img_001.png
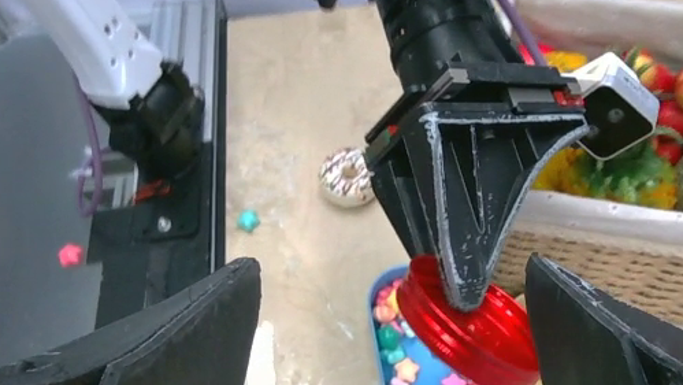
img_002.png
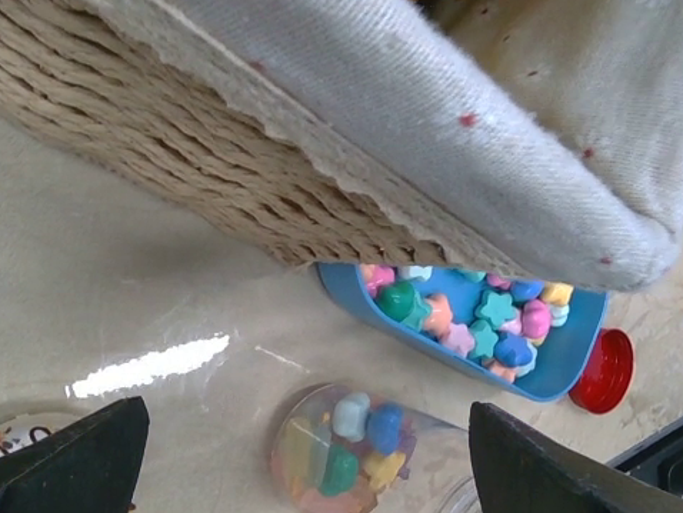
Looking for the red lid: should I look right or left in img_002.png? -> right
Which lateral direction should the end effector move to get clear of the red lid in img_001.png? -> left
